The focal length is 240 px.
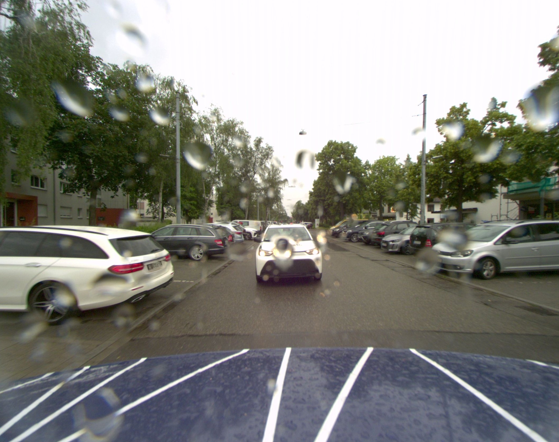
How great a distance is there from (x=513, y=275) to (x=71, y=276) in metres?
9.99

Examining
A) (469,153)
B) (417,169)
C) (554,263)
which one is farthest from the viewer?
(417,169)

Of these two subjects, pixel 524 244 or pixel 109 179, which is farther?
pixel 109 179

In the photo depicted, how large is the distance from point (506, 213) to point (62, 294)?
35.9 metres

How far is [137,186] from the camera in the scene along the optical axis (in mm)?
23749

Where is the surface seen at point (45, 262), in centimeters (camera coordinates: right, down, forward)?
(-357, 64, 384)

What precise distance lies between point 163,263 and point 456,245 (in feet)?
26.7

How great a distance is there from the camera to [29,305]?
365 centimetres

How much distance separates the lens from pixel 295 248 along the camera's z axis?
611cm

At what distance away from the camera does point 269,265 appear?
18.8ft

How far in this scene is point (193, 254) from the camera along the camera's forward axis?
987cm

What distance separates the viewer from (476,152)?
55.6 ft

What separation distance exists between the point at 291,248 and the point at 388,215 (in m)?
55.9

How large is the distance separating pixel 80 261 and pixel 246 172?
34441 millimetres

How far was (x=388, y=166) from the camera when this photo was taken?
114 feet

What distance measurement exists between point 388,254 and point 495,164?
38.0ft

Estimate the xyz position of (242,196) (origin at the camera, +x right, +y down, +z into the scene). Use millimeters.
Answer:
(-5803, -3803, 39090)

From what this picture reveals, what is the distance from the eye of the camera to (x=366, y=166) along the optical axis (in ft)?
106

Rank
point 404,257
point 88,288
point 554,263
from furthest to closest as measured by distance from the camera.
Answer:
point 404,257 > point 554,263 > point 88,288

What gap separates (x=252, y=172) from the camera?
124ft

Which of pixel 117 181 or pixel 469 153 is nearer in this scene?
pixel 469 153

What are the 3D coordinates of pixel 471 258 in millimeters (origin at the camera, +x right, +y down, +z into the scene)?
(5324, 1041, 6422)
